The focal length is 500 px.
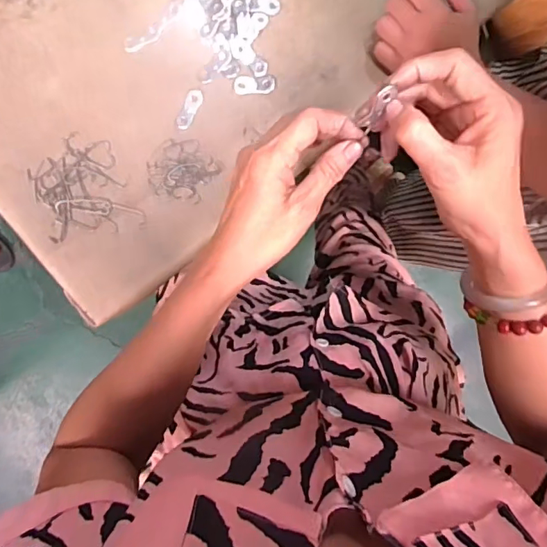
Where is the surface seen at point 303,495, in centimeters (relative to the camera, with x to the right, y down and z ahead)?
(1.8, 13.1, 29.7)

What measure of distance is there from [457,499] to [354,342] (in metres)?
0.20

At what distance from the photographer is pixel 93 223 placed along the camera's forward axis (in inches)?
18.62

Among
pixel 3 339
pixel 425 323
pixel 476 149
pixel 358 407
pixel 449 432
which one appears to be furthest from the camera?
pixel 3 339

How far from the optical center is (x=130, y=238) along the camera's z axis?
0.48m

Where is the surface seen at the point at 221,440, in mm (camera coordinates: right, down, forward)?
(-36, 113, 340)

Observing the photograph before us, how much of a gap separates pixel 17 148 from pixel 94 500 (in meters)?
0.33

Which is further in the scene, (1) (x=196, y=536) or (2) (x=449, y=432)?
(2) (x=449, y=432)

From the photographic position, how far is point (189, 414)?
47.1 centimetres

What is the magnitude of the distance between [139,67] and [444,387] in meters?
0.43

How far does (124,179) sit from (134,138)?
0.04 meters

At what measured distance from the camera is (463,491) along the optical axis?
0.30m

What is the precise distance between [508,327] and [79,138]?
1.309ft

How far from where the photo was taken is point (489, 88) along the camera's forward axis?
27.7cm

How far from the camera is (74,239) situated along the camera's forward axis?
0.47m

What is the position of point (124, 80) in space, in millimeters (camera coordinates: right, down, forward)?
(-139, -180, 469)

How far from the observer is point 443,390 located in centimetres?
51.1

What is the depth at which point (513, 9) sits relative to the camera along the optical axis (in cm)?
66.2

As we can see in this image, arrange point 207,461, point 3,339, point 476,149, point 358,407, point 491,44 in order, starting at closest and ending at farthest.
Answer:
point 476,149
point 207,461
point 358,407
point 491,44
point 3,339

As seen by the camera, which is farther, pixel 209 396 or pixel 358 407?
pixel 209 396

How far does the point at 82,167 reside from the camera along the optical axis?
1.543ft

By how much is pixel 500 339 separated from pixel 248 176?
222 millimetres

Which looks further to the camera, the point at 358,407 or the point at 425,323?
the point at 425,323
